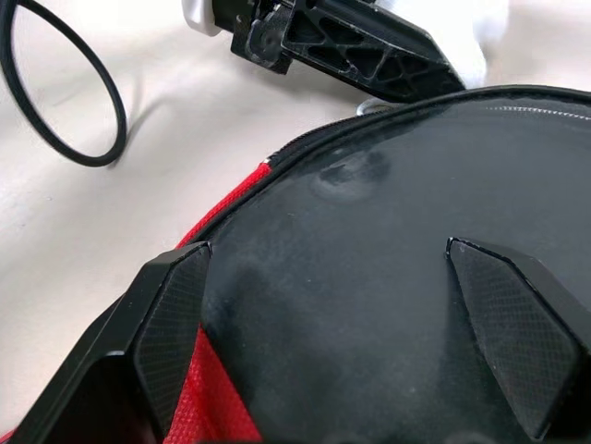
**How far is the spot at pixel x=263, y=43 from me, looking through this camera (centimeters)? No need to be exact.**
About 14 centimeters.

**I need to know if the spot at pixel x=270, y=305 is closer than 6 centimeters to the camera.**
No.

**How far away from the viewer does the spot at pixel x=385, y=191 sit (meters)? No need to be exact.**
About 0.12 meters.

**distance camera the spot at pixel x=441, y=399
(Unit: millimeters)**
About 86 millimeters.

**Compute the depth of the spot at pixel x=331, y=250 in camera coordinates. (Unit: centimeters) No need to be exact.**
About 11 centimeters.

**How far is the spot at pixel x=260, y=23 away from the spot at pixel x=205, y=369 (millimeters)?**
About 119 millimeters.

